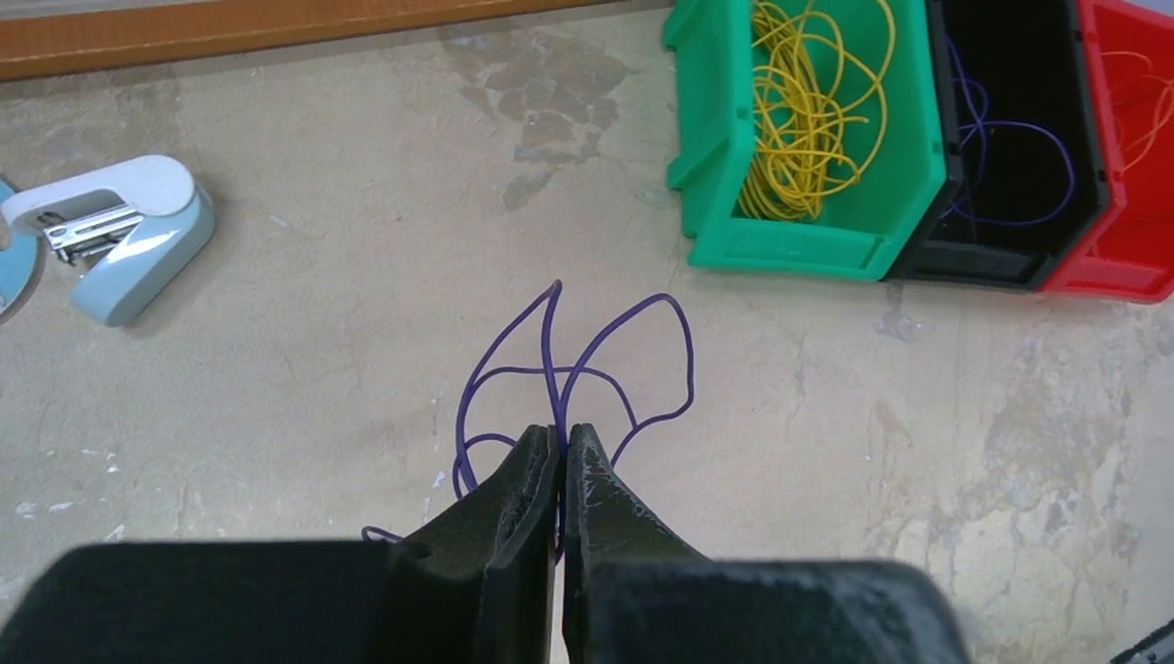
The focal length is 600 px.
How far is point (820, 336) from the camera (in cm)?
35.5
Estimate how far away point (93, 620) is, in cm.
3.0
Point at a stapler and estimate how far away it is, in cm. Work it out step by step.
Location: (128, 210)
Opposite edges: (65, 262), (179, 163)
Apparent size = sqrt((179 - 65)^2 + (262 - 163)^2) = 151 px
Actual size ≈ 6.0 cm
Depth = focal length * actual size / apparent size = 600 * 6.0 / 151 = 23.8 cm
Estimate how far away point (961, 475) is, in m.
0.369
